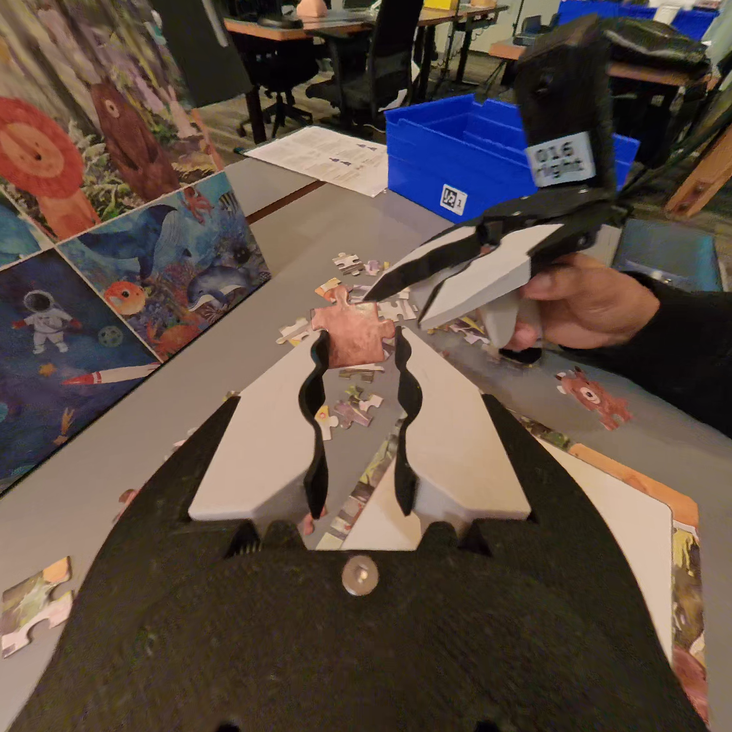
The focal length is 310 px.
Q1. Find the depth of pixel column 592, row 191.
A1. About 19.1 centimeters from the camera.

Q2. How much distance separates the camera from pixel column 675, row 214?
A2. Close to 208.9 centimeters.

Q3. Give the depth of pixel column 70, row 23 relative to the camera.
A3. About 18.5 centimeters from the camera.

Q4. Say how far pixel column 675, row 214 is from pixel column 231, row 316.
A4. I get 302.1 centimeters.

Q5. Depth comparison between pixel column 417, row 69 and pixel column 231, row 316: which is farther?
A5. Pixel column 417, row 69 sits farther back.

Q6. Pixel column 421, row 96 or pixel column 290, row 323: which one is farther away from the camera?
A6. Pixel column 421, row 96 is farther.

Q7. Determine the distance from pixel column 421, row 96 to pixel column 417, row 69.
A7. Looks like 94.2 centimeters.

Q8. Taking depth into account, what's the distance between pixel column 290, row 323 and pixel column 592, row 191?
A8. It comes to 26.1 centimeters.

